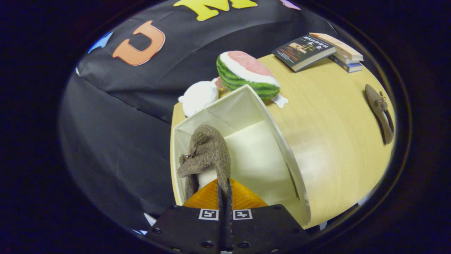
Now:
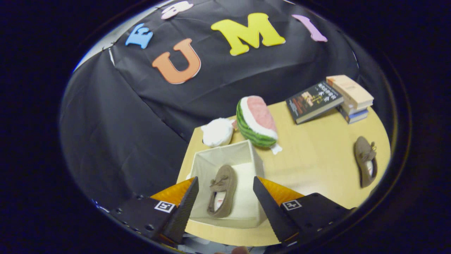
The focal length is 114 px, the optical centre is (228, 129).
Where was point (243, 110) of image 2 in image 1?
[226, 62]
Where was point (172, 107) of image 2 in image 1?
[143, 91]
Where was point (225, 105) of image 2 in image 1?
[202, 70]
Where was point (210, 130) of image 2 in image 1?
[189, 97]
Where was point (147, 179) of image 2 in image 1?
[144, 179]
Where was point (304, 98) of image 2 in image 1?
[293, 47]
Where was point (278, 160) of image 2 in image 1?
[287, 112]
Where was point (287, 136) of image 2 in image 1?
[288, 84]
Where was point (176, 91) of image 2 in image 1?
[143, 72]
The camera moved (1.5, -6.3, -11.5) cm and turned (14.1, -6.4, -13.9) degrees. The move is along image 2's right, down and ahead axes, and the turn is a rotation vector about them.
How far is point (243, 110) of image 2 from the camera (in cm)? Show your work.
In image 1: (226, 62)
Lens distortion: too large to triangulate
Depth by eye ≈ 45.9 cm
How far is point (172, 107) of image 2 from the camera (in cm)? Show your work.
In image 1: (143, 91)
Lens distortion: too large to triangulate
Depth by eye ≈ 79.1 cm
